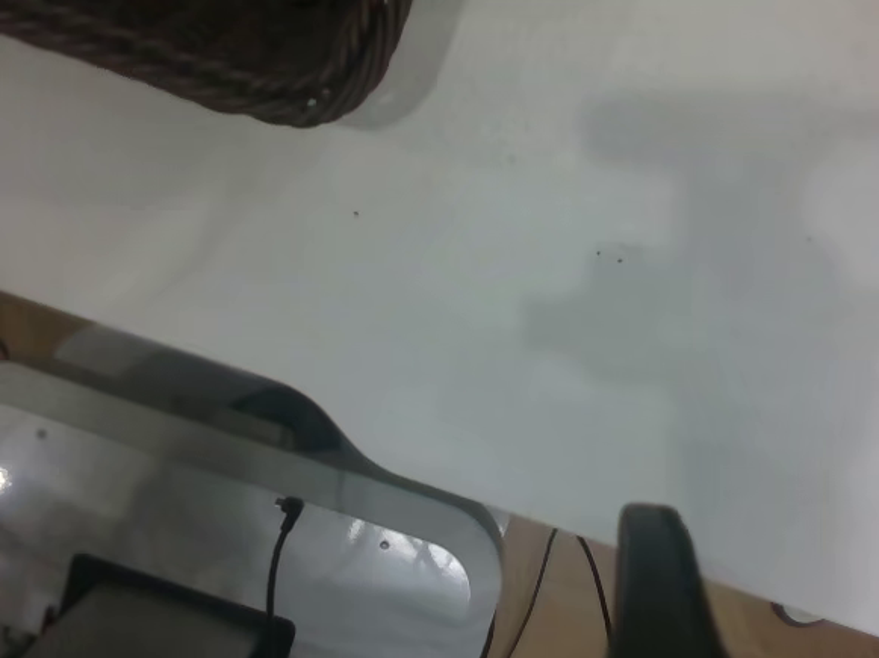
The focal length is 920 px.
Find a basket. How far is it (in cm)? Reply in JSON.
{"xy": [259, 49], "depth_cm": 31.7}
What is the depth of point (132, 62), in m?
0.298
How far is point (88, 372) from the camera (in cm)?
81.1
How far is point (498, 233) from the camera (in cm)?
39.6
